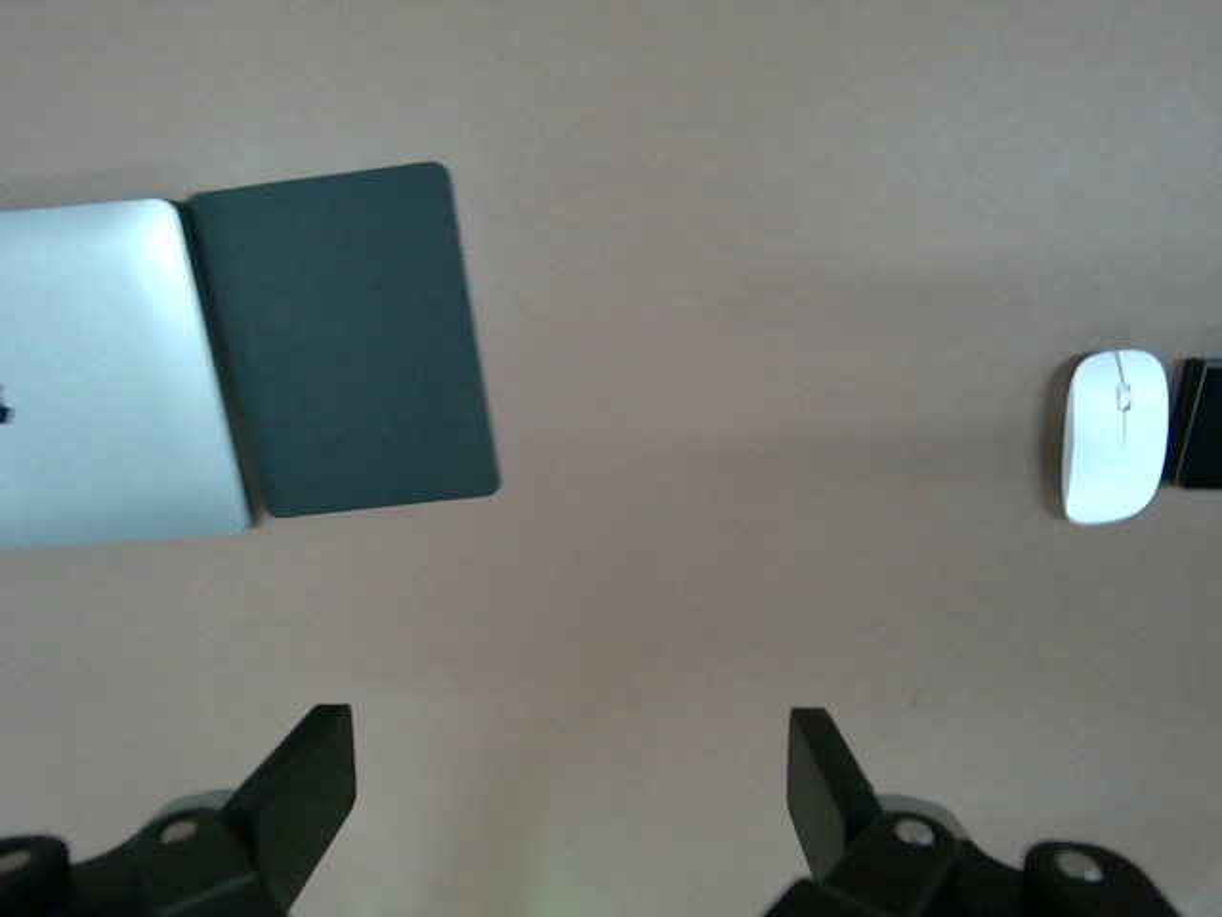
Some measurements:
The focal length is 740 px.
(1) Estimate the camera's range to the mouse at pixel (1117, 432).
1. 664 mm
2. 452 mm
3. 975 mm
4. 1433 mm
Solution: 2
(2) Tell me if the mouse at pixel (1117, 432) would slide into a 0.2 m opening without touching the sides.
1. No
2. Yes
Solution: 2
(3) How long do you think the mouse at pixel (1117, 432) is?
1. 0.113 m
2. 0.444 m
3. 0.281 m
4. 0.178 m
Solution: 1
